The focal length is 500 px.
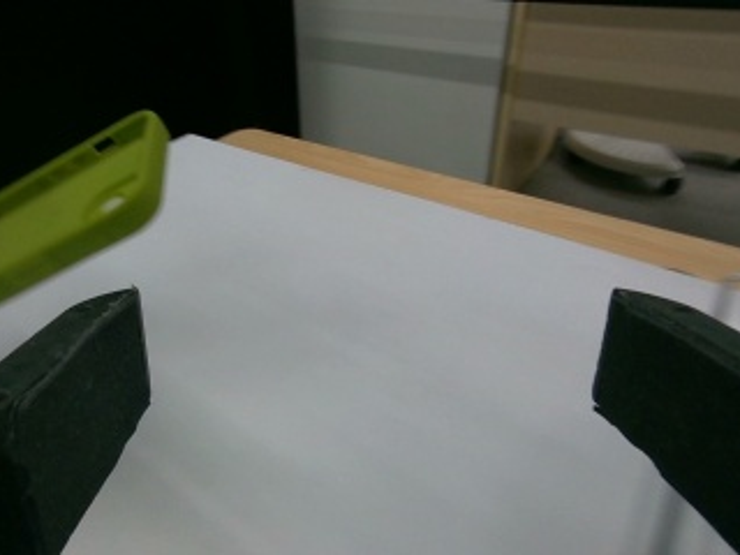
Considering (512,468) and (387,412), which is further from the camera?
(387,412)

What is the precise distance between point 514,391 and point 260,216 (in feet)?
0.914

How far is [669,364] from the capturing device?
3.22 inches

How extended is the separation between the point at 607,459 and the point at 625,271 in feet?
0.568

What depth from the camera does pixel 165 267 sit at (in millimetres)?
399

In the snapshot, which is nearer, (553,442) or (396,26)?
(553,442)

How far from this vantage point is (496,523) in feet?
0.770

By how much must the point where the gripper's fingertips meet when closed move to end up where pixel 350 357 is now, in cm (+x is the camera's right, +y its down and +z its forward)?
(-1.2, 4.4, 20.6)

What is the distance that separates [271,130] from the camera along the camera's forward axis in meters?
1.648

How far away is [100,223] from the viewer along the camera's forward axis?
0.171m

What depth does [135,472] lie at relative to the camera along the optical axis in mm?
250

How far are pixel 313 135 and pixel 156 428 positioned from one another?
1.734 metres

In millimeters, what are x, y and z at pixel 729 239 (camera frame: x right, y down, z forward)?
(1031, -110, 1536)

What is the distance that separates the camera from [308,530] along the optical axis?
0.753 ft

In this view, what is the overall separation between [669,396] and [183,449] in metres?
0.244

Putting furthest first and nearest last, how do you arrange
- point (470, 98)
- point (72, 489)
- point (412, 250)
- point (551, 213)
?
1. point (470, 98)
2. point (551, 213)
3. point (412, 250)
4. point (72, 489)

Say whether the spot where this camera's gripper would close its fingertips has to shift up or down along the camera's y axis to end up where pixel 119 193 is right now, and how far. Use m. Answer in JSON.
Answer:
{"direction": "up", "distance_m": 0.042}

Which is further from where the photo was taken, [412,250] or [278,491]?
[412,250]

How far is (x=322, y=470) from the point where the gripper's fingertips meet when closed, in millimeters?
171

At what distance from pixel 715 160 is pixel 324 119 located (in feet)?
4.603

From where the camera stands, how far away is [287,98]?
157.4cm

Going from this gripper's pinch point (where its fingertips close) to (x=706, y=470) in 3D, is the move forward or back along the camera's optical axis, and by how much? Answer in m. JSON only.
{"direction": "back", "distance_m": 0.036}

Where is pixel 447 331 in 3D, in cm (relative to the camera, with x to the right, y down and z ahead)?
(5.0, 3.6, 33.8)

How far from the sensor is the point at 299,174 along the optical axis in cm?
53.5

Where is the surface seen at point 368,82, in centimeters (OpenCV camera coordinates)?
(-0.7, -63.3, 162.9)

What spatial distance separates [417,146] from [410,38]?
1.094 ft

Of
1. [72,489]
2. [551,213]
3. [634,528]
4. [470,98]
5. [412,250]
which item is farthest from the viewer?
[470,98]
